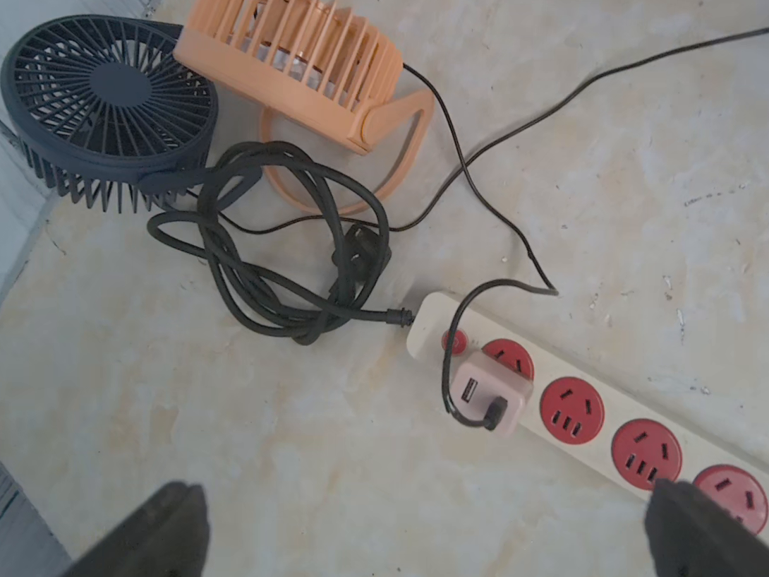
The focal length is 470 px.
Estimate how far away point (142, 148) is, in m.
0.316
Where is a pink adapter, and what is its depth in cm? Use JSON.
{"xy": [492, 389], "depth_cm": 25.3}
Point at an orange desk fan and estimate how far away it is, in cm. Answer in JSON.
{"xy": [297, 49], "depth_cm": 24.6}
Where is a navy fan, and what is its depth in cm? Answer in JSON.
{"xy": [113, 108], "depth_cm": 31.5}
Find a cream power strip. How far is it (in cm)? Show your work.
Location: (570, 413)
Endpoints: (618, 485), (659, 411)
Size in the image = √((659 - 618)² + (485 - 411)²) = 85 px
Physical size ≈ 4.6 cm
Distance = focal length · physical size / size in the image = 470 · 4.6 / 85 = 25.4 cm
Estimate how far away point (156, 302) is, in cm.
41.2
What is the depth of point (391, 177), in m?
0.351
